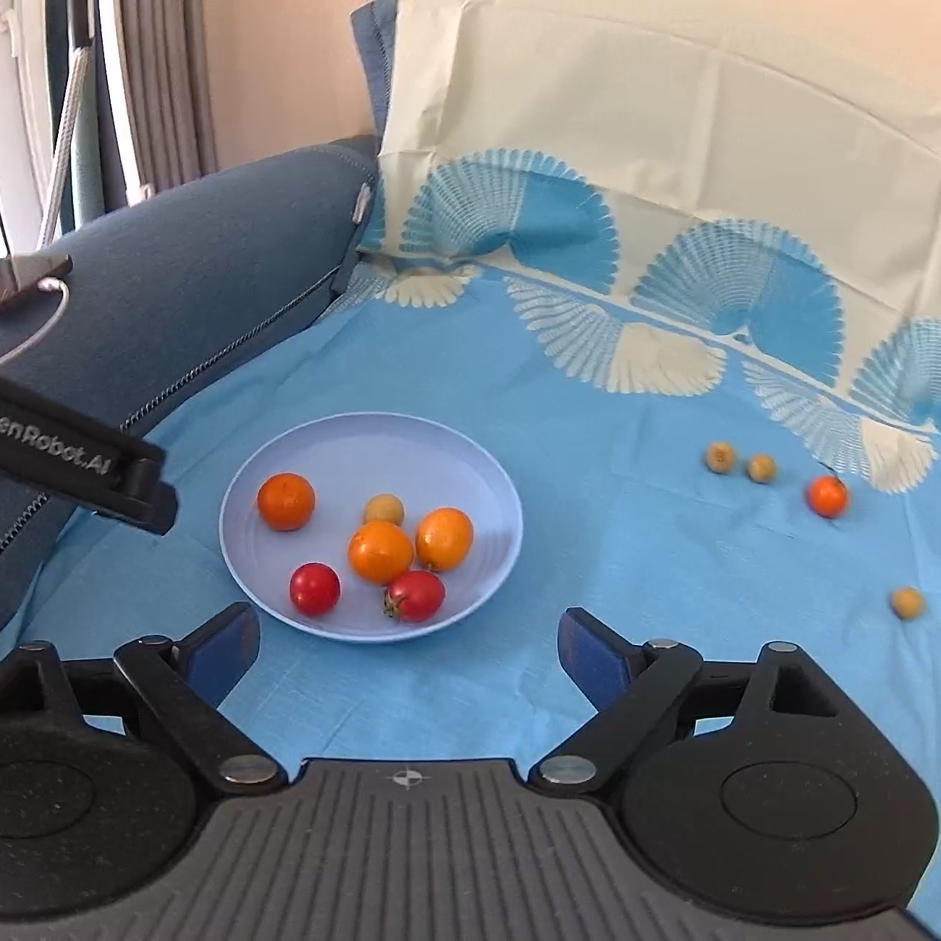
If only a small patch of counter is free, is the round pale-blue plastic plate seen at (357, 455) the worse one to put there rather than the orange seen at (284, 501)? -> Yes
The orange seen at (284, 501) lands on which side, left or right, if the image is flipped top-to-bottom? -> Left
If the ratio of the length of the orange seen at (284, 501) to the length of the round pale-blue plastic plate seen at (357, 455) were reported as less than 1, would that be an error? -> No
